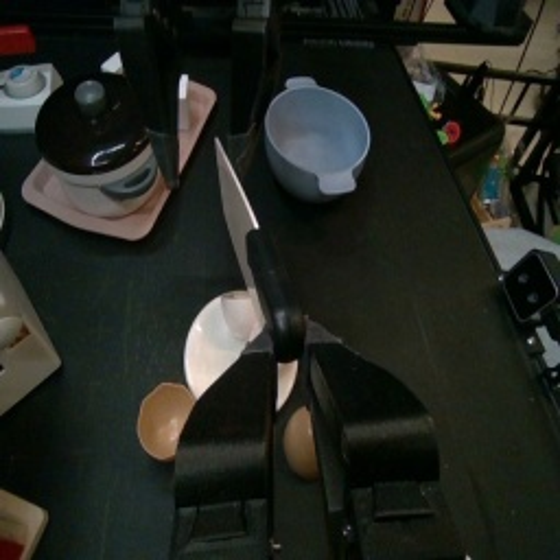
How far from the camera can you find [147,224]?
348 mm

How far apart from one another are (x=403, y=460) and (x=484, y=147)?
97.5 centimetres

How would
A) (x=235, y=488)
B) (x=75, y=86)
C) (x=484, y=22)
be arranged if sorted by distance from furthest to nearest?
(x=484, y=22) > (x=75, y=86) > (x=235, y=488)

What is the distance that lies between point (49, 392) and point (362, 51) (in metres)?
0.576

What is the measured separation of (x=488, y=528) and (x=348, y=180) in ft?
0.822

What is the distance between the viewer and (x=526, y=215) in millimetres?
1532

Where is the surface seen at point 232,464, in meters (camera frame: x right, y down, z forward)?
(-0.010, 0.028, 0.071)

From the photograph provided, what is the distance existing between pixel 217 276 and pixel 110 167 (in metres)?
0.121

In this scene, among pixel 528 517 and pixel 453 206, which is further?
pixel 453 206

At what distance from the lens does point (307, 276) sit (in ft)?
1.148

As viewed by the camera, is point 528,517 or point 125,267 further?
point 125,267

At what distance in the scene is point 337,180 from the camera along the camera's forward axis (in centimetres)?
34.4

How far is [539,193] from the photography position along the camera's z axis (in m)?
1.565

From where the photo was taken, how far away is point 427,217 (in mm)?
409

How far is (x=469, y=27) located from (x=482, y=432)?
0.613 metres

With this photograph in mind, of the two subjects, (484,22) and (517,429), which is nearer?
(517,429)

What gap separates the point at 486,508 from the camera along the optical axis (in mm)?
264

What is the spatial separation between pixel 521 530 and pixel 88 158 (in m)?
0.422

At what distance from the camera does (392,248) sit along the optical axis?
0.380 m

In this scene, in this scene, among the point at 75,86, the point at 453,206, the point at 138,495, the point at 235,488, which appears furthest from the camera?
the point at 453,206

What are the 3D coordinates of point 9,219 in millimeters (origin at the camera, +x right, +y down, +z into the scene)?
(-276, -48, 345)

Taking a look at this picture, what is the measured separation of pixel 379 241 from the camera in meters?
0.382

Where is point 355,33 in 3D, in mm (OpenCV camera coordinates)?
(130, -326, 595)
